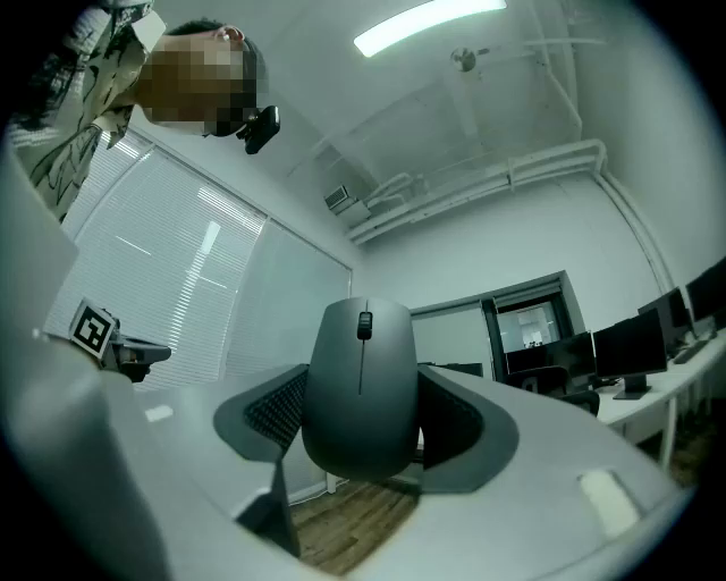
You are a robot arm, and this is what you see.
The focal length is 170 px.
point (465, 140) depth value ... 1.48 m
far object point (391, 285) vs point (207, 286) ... point (391, 285)
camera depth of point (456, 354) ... 1.47 m
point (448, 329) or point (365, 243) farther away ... point (365, 243)
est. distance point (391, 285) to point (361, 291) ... 0.42 m
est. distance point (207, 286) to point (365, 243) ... 2.16 m
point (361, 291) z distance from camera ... 2.23 m
